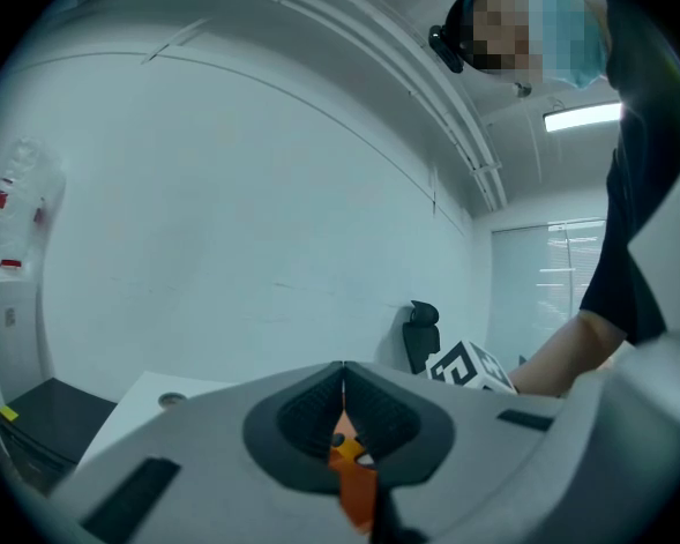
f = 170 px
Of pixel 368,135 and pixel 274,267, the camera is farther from pixel 368,135.
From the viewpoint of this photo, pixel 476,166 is 1.50m away.
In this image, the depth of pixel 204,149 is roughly 0.56m.
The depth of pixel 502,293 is 1.81m.
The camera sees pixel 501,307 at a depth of 1.78m.
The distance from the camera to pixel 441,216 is 1.64m.
